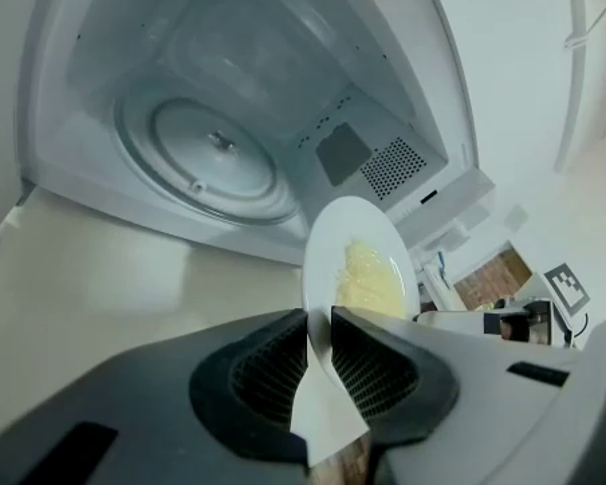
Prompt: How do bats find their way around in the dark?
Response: Many bats make high-pitched calls and listen for the echoes bouncing off things around them.

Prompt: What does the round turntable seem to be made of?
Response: Clear glass

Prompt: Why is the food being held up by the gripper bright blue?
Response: It isn't blue; it's pale yellow.

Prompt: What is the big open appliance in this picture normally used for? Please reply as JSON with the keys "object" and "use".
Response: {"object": "microwave oven", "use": "heating or cooking food"}

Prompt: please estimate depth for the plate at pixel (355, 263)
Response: Close to 14.5 cm.

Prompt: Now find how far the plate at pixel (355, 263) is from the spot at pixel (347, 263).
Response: About 0.8 cm, straight-line.

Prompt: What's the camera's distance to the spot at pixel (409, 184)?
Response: Depth: 19.1 cm.

